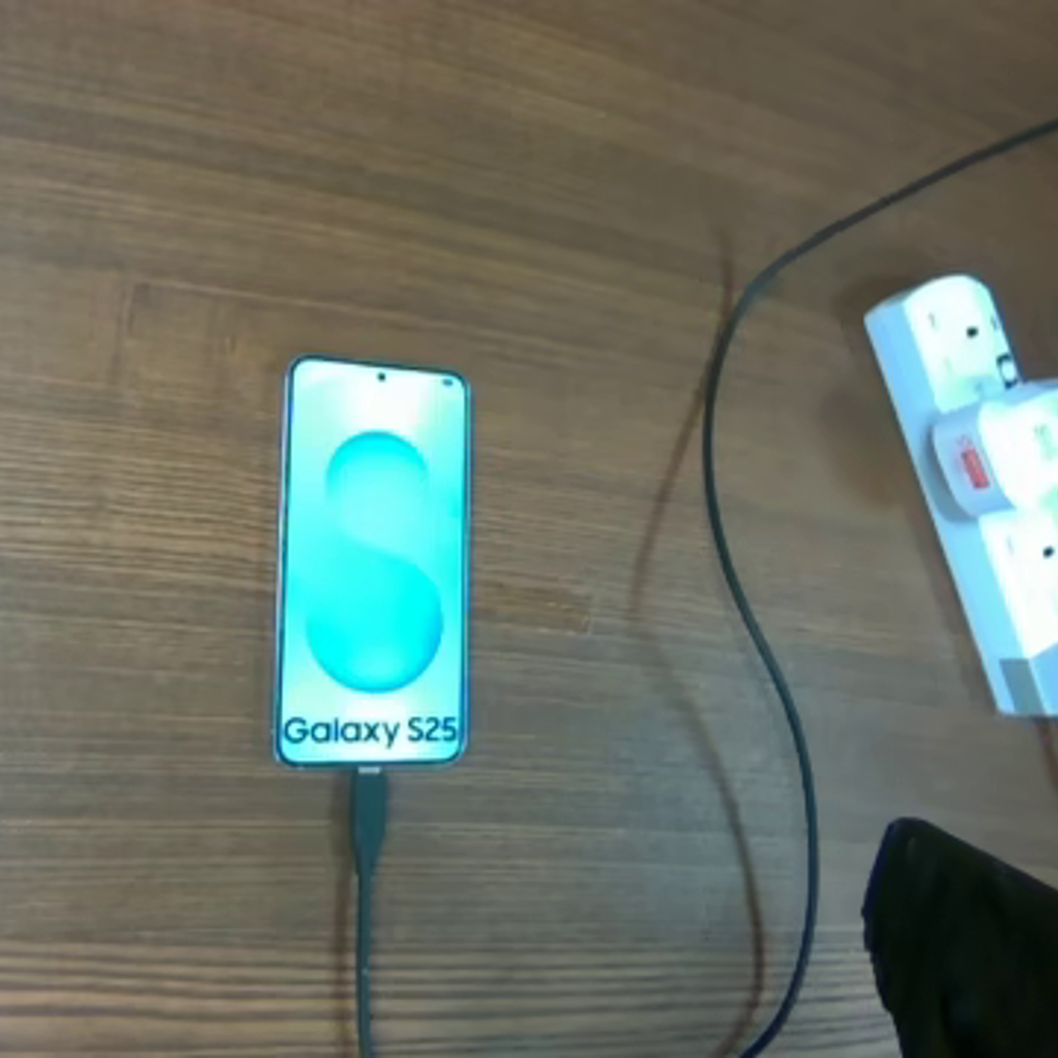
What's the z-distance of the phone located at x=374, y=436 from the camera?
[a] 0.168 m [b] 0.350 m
b
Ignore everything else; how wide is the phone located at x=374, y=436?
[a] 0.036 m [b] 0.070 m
b
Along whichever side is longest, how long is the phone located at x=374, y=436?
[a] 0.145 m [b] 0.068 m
a
